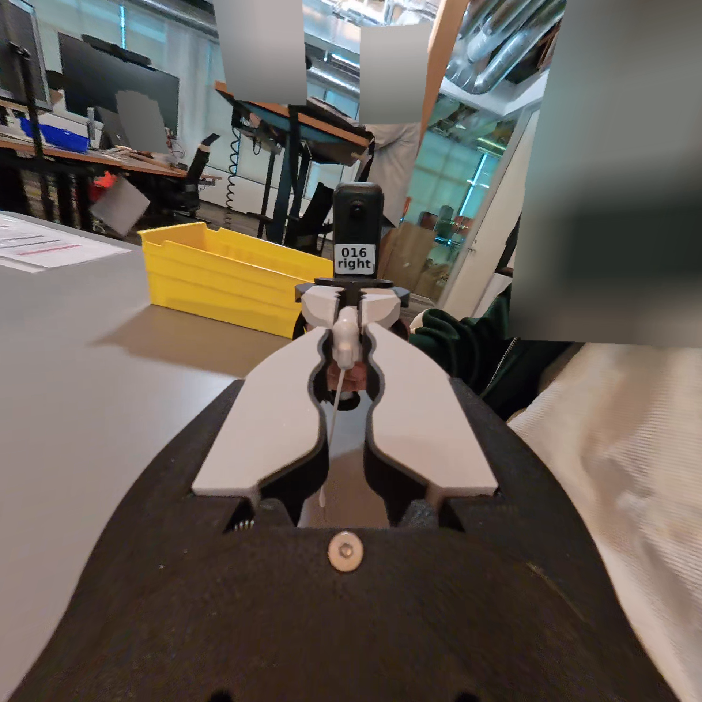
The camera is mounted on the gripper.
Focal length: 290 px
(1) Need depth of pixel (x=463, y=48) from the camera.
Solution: About 313cm.
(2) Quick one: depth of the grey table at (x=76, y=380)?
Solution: About 27cm.
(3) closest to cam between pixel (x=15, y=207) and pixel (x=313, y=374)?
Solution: Pixel (x=313, y=374).
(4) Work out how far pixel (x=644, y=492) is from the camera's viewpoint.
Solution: About 18cm.
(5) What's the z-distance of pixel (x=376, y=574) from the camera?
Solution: About 5cm.
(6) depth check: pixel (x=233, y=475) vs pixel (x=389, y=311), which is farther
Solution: Pixel (x=389, y=311).
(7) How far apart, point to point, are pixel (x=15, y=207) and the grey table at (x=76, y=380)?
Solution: About 302cm.
